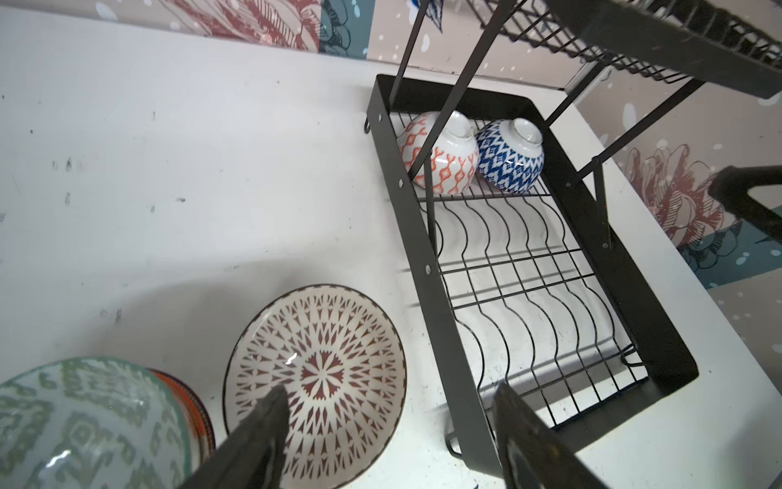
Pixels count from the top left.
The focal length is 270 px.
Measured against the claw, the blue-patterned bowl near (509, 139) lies right.
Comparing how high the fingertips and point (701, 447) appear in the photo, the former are higher.
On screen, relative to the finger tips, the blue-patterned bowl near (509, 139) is higher.
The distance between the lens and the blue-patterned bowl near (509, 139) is 373 millimetres.
